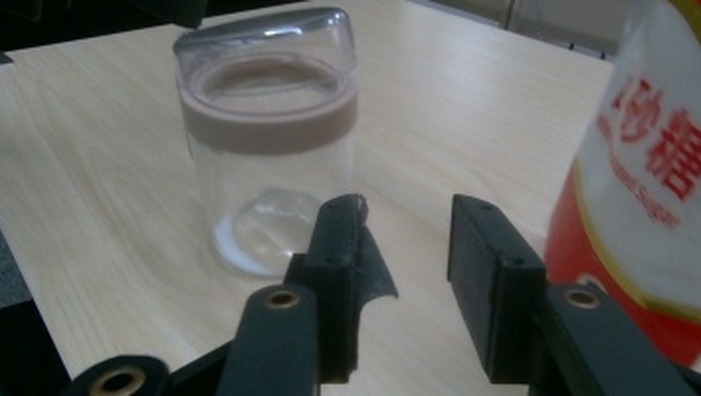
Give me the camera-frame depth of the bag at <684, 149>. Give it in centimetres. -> 12.9
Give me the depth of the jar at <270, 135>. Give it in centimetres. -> 17.0
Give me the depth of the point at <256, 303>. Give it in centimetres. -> 7.0
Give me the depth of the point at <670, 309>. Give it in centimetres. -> 14.1
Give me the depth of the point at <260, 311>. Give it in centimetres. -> 6.8
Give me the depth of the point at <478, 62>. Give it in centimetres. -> 48.6
